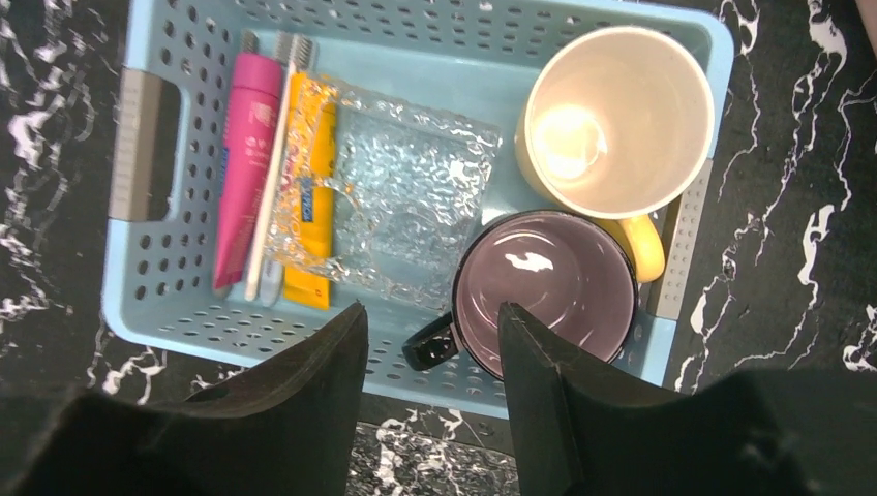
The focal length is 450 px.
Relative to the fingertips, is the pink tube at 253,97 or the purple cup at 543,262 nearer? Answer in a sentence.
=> That's the purple cup.
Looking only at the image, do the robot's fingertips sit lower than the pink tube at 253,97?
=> Yes.
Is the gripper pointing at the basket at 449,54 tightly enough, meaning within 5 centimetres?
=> yes
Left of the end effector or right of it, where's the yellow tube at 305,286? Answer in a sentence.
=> For the yellow tube at 305,286, it's left.
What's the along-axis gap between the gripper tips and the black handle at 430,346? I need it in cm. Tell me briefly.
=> 3 centimetres more.
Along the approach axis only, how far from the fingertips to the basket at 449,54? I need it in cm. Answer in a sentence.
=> It's 20 centimetres.
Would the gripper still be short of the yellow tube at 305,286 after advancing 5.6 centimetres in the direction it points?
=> yes
